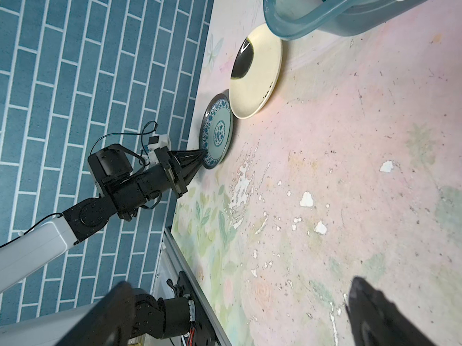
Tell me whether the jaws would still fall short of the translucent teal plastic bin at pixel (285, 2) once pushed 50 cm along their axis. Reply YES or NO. NO.
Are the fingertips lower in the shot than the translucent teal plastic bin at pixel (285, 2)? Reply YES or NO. YES.
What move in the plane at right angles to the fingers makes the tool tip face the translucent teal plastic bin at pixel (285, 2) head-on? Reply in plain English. To line the gripper up with the translucent teal plastic bin at pixel (285, 2), it should move 5.6 cm to the right and 10.0 cm up.
